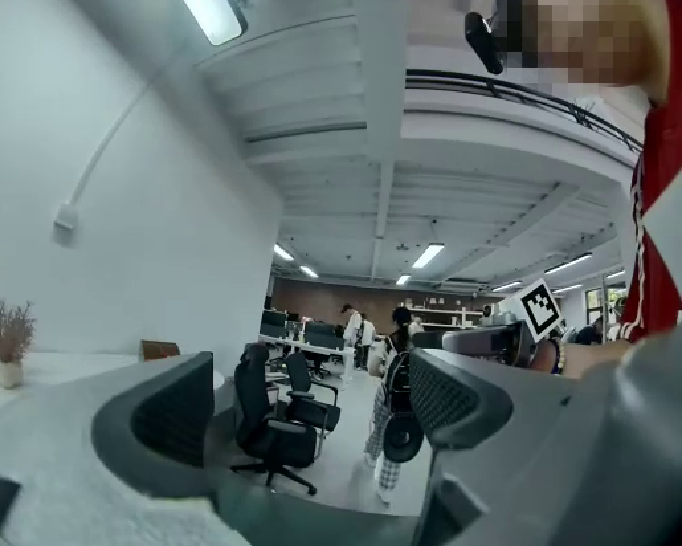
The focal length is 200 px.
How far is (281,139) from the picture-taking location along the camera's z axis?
150.6 cm

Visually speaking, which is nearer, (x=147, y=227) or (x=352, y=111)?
(x=147, y=227)

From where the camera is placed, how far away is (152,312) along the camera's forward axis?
0.856 m

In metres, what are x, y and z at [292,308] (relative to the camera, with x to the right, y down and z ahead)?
(-1.219, 0.900, 4.915)

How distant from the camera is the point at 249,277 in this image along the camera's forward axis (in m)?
1.878

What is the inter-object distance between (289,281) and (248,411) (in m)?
4.062

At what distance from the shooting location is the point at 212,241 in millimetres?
1314

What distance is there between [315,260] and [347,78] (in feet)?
13.892

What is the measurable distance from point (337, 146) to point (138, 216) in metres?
1.455

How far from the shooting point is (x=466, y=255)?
379.1 centimetres

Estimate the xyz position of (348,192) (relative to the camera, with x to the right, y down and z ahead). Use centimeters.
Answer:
(11.0, -96.7, 230.9)

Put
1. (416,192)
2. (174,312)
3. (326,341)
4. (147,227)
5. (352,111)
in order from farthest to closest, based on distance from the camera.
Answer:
1. (326,341)
2. (416,192)
3. (352,111)
4. (174,312)
5. (147,227)

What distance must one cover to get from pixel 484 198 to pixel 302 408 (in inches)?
116.04

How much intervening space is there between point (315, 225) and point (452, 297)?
3911 mm

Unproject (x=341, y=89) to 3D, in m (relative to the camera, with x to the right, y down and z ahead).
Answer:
(0.038, -1.241, 1.050)

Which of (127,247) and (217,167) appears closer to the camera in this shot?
(127,247)

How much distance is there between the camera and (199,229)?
116.4 cm

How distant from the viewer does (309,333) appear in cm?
395.6

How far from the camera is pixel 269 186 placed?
207.4 centimetres

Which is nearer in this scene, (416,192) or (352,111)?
(352,111)

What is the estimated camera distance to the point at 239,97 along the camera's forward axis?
1058 millimetres

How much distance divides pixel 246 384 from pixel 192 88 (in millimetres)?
2113

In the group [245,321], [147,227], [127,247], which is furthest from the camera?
[245,321]
